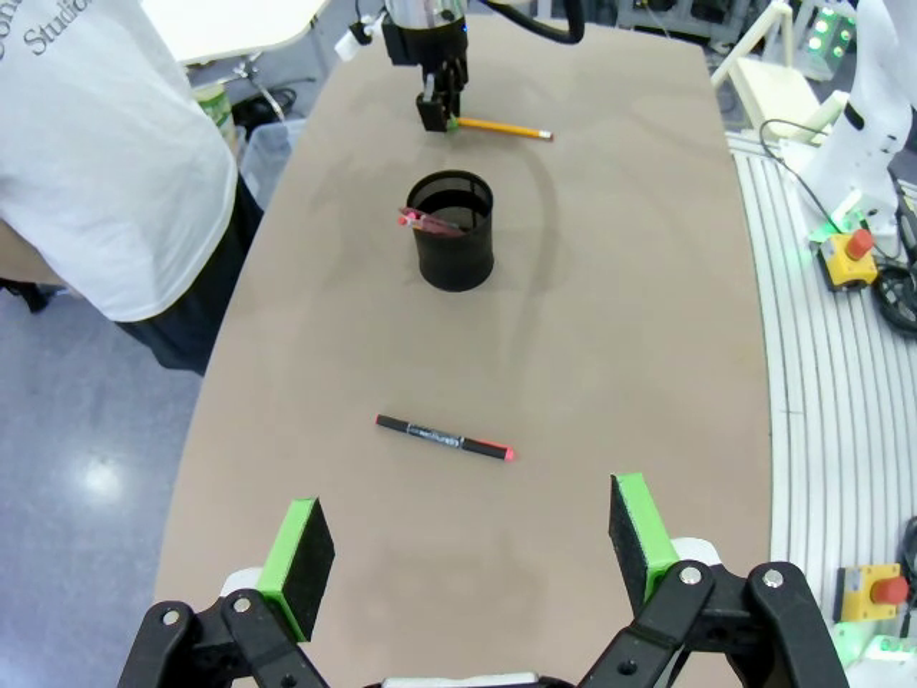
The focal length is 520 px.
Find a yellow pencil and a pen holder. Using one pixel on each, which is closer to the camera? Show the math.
Yellow pencil: pixel (469, 122), depth ≈ 64.6 cm
Pen holder: pixel (456, 197), depth ≈ 51.1 cm
Comparison: 51.1 < 64.6
Closer to the camera: pen holder
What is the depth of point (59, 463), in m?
1.475
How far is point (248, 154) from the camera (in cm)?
178.2
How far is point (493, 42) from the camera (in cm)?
73.1
